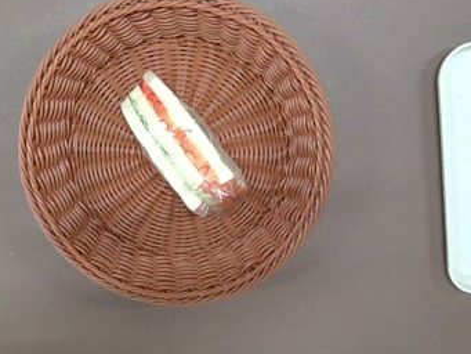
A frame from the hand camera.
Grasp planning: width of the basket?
approx. 288 mm
